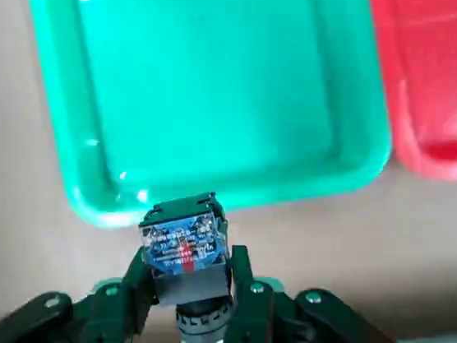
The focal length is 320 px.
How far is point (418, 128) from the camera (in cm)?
26.2
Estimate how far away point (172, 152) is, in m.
0.29
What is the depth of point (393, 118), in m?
0.24
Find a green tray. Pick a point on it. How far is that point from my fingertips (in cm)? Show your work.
Where the fingertips would meet: pixel (195, 258), depth ≈ 15.6 cm
Green tray: pixel (216, 69), depth ≈ 27.9 cm
Ahead = object depth − fingertip depth = 27.9 − 15.6 = 12.3 cm
Right of the fingertips ≈ 1.1 cm
Down from the fingertips ≈ -12.3 cm
Distance = √(ahead² + right² + down²) = √(12.3² + 1.1² + (-12.3)²) = 17.4 cm
